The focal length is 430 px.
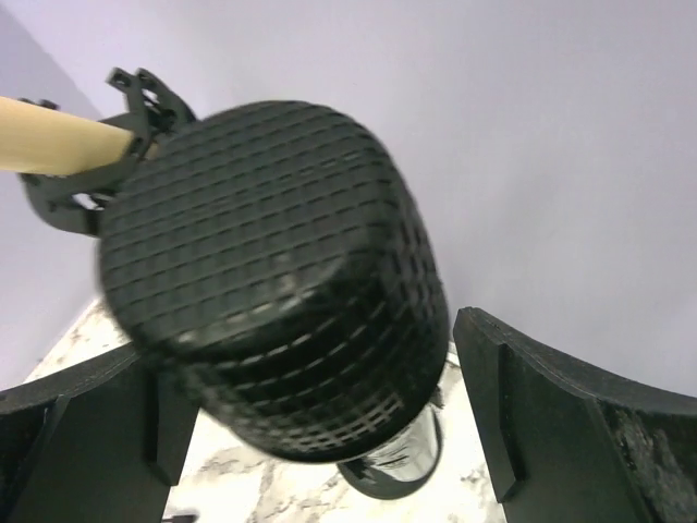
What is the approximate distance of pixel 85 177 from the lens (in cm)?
22.4

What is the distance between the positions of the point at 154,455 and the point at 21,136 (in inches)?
6.57

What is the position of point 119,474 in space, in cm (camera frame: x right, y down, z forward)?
(-4.9, 4.5, 8.9)

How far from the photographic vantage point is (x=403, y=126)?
25.4 centimetres

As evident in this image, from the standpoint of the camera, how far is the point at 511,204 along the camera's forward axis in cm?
26.1

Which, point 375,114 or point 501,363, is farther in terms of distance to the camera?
point 375,114

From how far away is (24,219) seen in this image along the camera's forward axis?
18.79 inches

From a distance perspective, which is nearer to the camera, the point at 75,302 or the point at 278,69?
the point at 278,69

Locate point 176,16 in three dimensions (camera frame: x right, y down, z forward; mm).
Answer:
(-116, -164, 280)

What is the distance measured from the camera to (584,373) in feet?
0.283

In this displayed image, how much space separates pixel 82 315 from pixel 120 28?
39.8 centimetres

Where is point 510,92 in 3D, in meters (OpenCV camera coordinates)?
(0.074, -0.080, 0.198)

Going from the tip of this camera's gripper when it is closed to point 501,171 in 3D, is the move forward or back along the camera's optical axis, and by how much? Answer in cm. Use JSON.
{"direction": "forward", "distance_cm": 9.4}

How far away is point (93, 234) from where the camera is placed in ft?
0.802

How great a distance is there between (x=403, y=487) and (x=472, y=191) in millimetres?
292

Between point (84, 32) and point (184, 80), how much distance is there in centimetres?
11.0

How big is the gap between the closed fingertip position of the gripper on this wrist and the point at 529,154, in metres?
0.145

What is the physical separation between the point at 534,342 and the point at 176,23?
30.3 centimetres

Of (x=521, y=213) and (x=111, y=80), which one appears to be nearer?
(x=111, y=80)

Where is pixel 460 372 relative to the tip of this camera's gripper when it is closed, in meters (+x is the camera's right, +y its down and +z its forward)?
(0.120, 0.094, 0.300)

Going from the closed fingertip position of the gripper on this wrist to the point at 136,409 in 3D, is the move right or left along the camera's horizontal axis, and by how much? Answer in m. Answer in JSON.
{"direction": "left", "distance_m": 0.043}

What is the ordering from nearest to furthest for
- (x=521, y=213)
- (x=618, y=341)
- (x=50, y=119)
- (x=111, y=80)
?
1. (x=50, y=119)
2. (x=111, y=80)
3. (x=521, y=213)
4. (x=618, y=341)

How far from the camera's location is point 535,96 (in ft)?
0.634

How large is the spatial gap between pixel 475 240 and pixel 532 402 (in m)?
0.234

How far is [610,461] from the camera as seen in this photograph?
6.2 cm

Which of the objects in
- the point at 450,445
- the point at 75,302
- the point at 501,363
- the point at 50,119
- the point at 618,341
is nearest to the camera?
the point at 501,363

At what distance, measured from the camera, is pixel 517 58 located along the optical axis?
183mm
